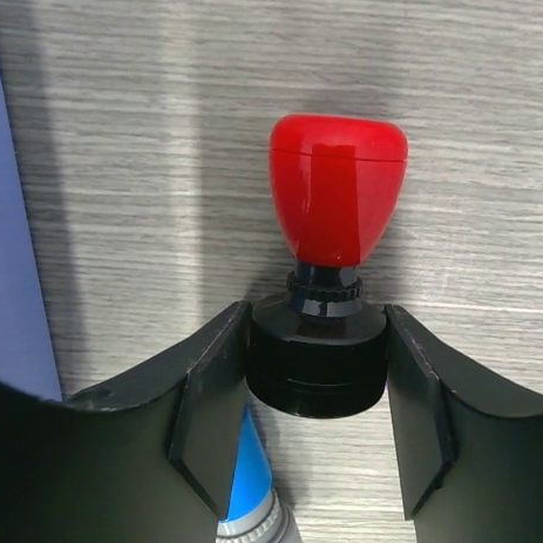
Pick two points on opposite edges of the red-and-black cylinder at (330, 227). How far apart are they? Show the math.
Physical size ~ 7.7 cm
Edge pixels: (312, 417), (341, 118)
Size in pixels = sqrt((341 - 312)**2 + (417 - 118)**2) = 300 px
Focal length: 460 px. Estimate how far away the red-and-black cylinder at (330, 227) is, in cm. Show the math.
Distance from the camera = focal length * physical size / size in pixels = 460 * 7.7 / 300 = 11.8 cm
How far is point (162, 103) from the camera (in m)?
0.132
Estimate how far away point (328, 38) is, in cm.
12.7
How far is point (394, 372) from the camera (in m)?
0.127
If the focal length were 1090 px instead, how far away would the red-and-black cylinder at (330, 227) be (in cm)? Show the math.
Distance from the camera = focal length * physical size / size in pixels = 1090 * 7.7 / 300 = 28.0 cm
